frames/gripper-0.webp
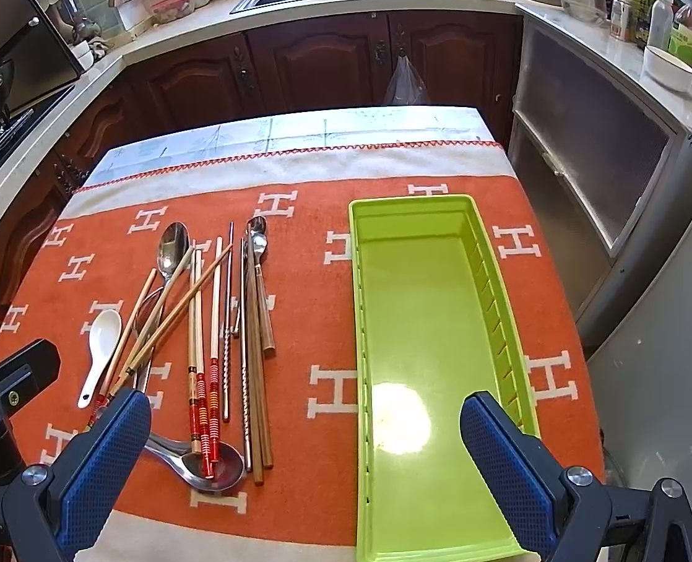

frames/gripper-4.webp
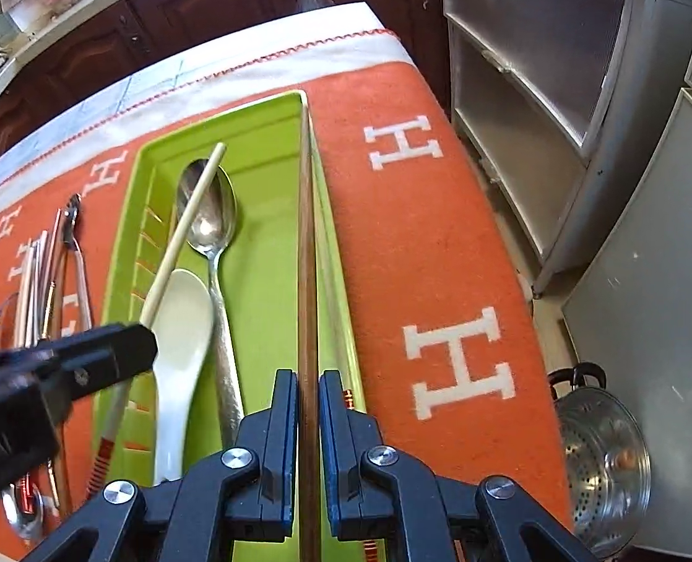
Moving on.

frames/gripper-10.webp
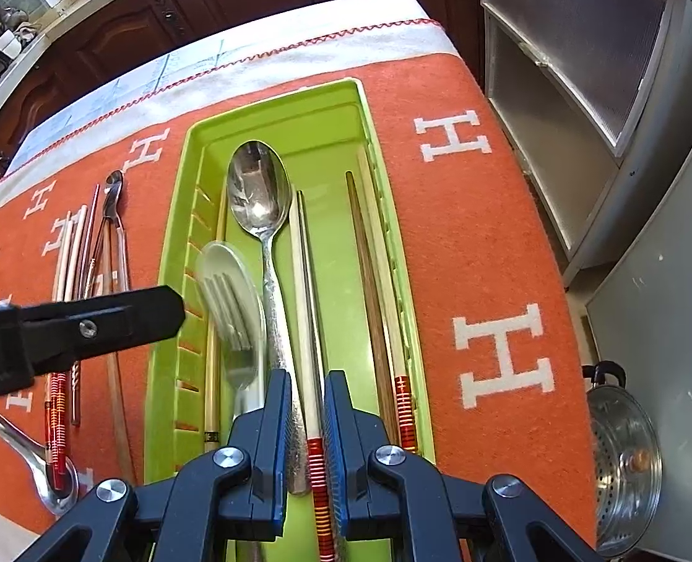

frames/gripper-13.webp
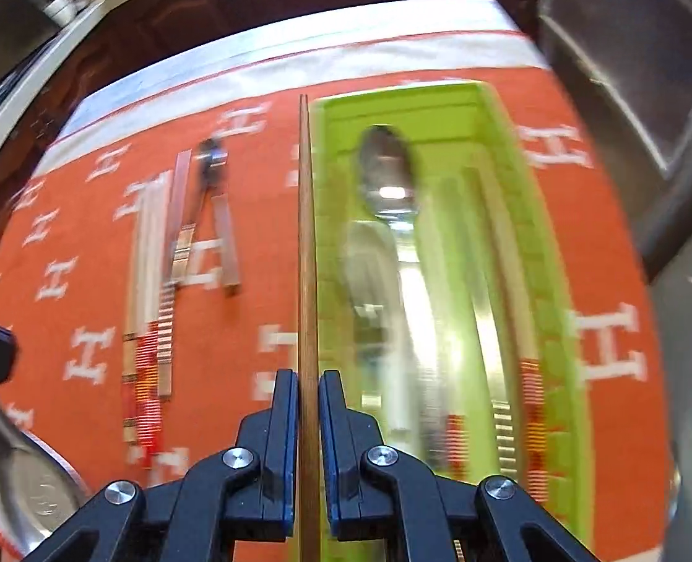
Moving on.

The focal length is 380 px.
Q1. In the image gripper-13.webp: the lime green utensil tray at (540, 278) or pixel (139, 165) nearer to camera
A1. lime green utensil tray at (540, 278)

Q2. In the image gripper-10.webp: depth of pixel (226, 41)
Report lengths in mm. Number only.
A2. 408

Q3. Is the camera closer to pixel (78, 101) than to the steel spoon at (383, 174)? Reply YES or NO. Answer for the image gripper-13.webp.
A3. NO

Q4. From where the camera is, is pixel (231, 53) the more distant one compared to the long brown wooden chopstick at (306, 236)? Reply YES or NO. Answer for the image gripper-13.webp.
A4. YES

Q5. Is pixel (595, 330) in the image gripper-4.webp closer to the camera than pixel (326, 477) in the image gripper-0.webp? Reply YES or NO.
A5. NO

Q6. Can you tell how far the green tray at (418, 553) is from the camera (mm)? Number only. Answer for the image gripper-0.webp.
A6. 202

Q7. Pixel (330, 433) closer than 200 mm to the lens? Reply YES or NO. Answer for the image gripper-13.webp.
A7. YES

